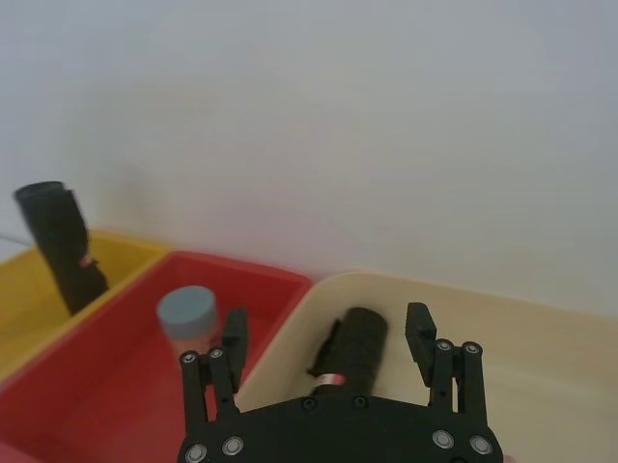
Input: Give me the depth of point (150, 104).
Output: Looks like 40.2 cm.
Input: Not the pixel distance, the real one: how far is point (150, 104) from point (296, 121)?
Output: My estimate is 17.5 cm.
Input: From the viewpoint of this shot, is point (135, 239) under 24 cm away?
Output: No
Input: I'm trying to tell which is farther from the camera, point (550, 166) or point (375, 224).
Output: Point (375, 224) is further.
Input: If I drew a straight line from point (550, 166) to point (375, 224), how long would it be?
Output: approx 14.9 cm
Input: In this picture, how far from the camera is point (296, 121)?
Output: That's 34.0 cm.
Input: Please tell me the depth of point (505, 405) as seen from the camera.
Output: The depth is 32.2 cm.
